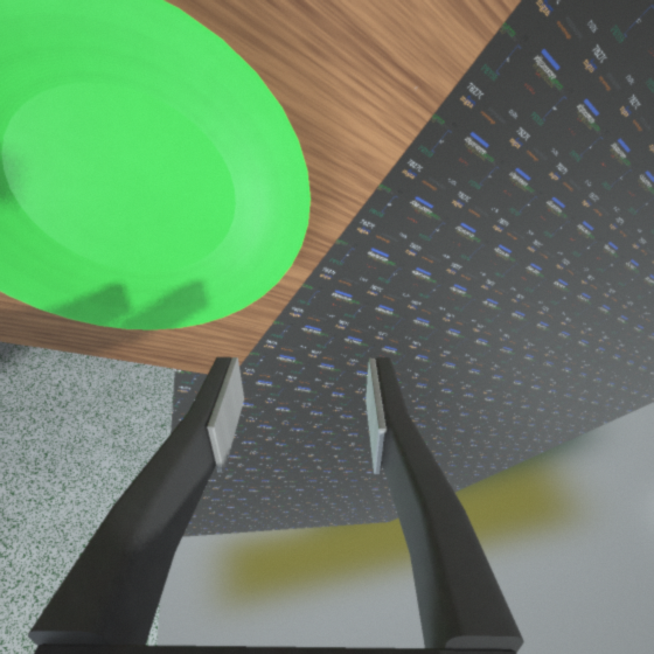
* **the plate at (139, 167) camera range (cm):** 25.6
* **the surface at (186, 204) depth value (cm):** 28.3
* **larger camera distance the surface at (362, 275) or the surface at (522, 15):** surface at (362, 275)
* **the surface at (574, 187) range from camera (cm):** 135.4
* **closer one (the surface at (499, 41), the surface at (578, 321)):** surface at (499, 41)
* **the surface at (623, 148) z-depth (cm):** 126.4
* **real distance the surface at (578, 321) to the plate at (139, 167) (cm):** 239.1
